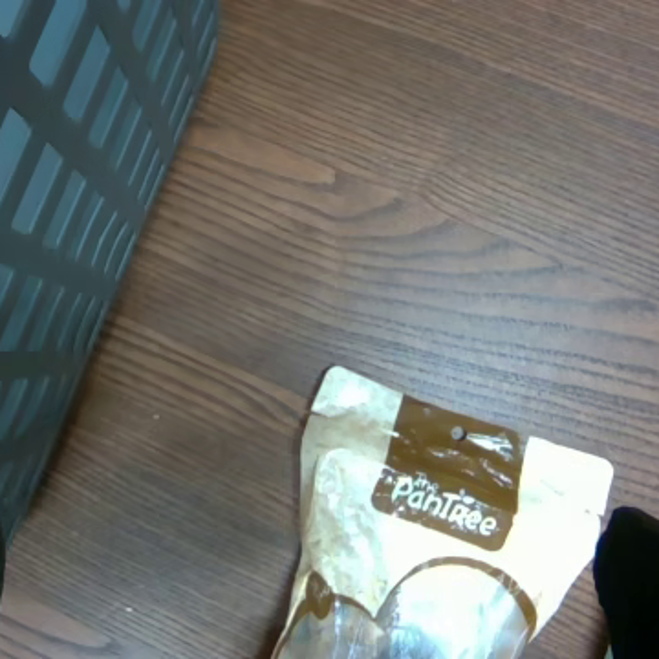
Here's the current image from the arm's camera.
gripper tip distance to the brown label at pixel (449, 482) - 229 millimetres.
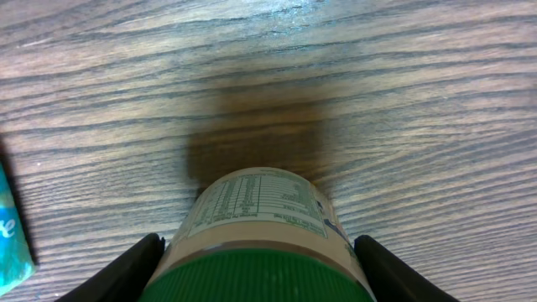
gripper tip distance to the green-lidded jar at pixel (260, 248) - 36 millimetres.
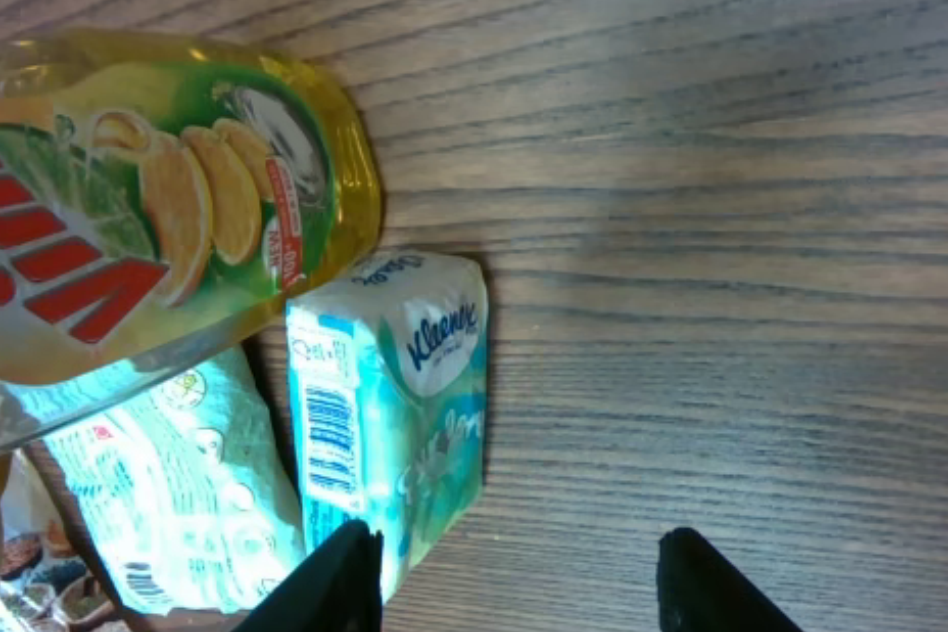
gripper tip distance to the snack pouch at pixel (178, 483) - 158 millimetres.
